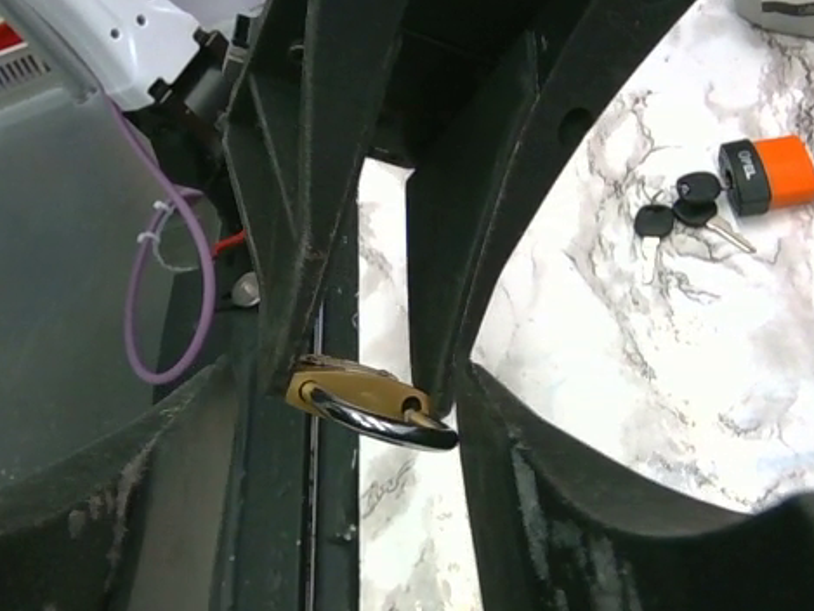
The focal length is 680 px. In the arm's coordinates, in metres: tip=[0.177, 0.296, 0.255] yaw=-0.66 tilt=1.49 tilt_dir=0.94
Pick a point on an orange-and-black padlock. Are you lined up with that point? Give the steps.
Orange-and-black padlock: at (768, 172)
Going straight down, the gripper lands at: (371, 409)
Offset right in the picture ~ 0.168 m
Offset up in the picture ~ 0.201 m
Picture right, in the arm's axes = (cos(yaw), sin(yaw)) = (cos(-0.66), sin(-0.66)) = (0.790, -0.613)
Picture up, in the arm's axes = (-sin(yaw), cos(yaw)) = (0.613, 0.790)
Move = offset right * picture right + offset up * picture up = 0.168 * (0.790, -0.613) + 0.201 * (0.613, 0.790) = (0.256, 0.056) m
Target = tip + move = (0.177, 0.296) + (0.256, 0.056) = (0.433, 0.352) m
Length of the move = sqrt(0.256**2 + 0.056**2) = 0.262 m
Lined up (within 0.02 m)? 0.262 >= 0.02, so no
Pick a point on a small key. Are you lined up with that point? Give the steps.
Small key: at (655, 219)
Going straight down, the gripper lands at: (371, 409)
Offset right in the picture ~ 0.107 m
Offset up in the picture ~ 0.200 m
Picture right, in the arm's axes = (cos(yaw), sin(yaw)) = (cos(-0.66), sin(-0.66)) = (0.790, -0.613)
Picture up, in the arm's axes = (-sin(yaw), cos(yaw)) = (0.613, 0.790)
Move = offset right * picture right + offset up * picture up = 0.107 * (0.790, -0.613) + 0.200 * (0.613, 0.790) = (0.207, 0.092) m
Target = tip + move = (0.177, 0.296) + (0.207, 0.092) = (0.384, 0.388) m
Length of the move = sqrt(0.207**2 + 0.092**2) = 0.227 m
Lined up (within 0.02 m)? 0.227 >= 0.02, so no
